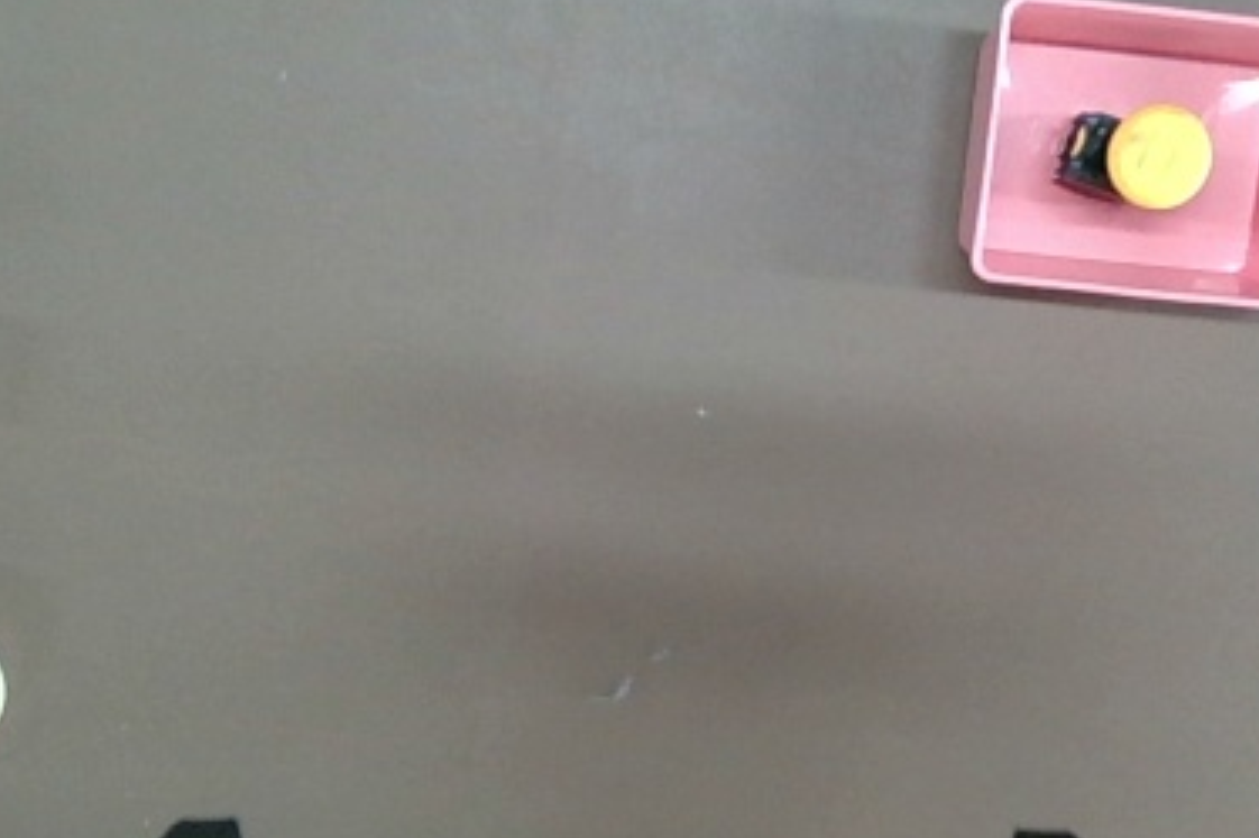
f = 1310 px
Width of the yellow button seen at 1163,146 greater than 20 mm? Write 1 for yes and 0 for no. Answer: 1
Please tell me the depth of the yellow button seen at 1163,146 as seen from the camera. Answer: Its depth is about 0.481 m.
